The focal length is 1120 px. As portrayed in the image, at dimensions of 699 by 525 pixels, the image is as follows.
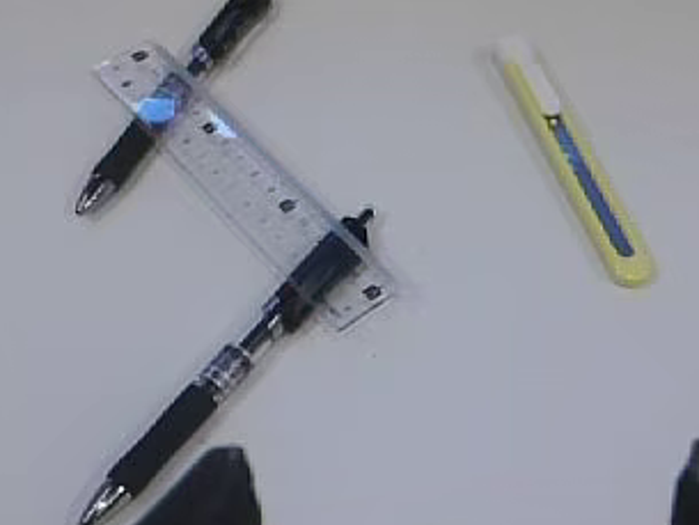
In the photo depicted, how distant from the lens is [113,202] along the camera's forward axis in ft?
1.401

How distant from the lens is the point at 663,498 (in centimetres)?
34.6

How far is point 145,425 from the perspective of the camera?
370 mm

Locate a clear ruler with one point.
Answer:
(241, 182)

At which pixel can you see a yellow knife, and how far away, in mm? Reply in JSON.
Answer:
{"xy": [580, 161], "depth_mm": 422}

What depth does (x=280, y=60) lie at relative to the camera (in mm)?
471

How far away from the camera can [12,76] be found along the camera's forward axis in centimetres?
46.9

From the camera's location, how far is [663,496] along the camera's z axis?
347 mm

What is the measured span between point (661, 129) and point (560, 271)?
0.084 meters

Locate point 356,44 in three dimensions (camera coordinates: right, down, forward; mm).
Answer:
(3, -92, 476)

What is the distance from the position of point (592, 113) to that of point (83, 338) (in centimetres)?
21.2

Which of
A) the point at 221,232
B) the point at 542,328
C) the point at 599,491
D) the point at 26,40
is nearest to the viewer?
the point at 599,491

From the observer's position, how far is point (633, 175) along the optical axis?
0.426 m

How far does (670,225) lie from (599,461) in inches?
4.09

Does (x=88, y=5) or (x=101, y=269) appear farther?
(x=88, y=5)

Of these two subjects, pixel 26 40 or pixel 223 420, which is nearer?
pixel 223 420

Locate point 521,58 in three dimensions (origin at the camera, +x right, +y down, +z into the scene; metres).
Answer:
(0.070, -0.083, 0.452)

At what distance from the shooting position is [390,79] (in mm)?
463

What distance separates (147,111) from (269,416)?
0.138m
